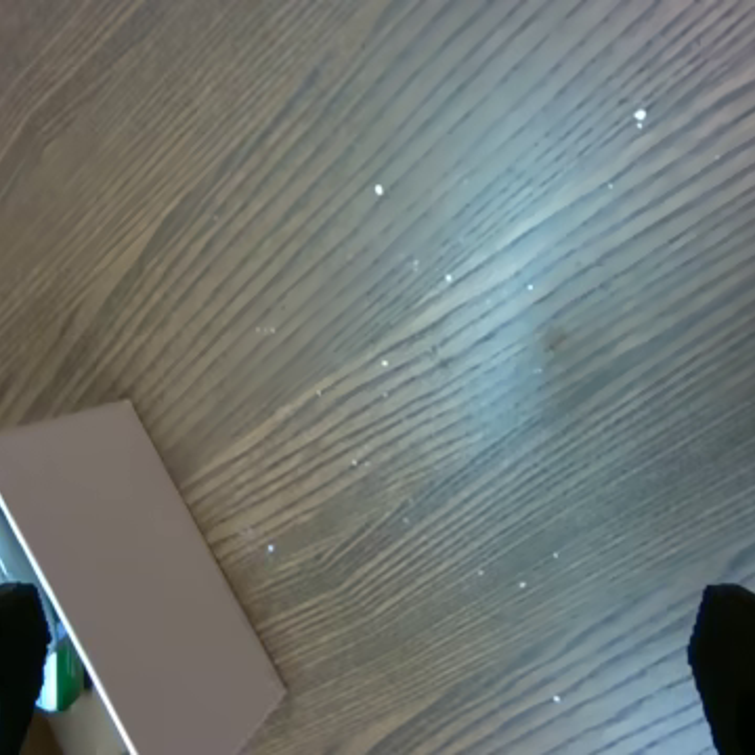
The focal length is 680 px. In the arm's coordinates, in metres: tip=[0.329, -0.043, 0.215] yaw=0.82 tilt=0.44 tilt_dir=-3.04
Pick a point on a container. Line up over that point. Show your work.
Container: at (114, 556)
Going straight down, the gripper lands at: (531, 386)
Error right in the image: about -0.184 m
Error up in the image: about -0.084 m
Image right, in the arm's axes = (cos(yaw), sin(yaw)) = (cos(0.82), sin(0.82)) = (0.682, 0.731)
Image up, in the arm's axes = (-sin(yaw), cos(yaw)) = (-0.731, 0.682)
Move = error right * image right + error up * image up = -0.184 * (0.682, 0.731) + (-0.084) * (-0.731, 0.682) = (-0.064, -0.192) m
New position = tip + move = (0.329, -0.043) + (-0.064, -0.192) = (0.265, -0.235) m
Length of the move = sqrt((-0.064)^2 + (-0.192)^2) = 0.202 m
Lined up already (within 0.02 m)? 0.202 >= 0.02, so no
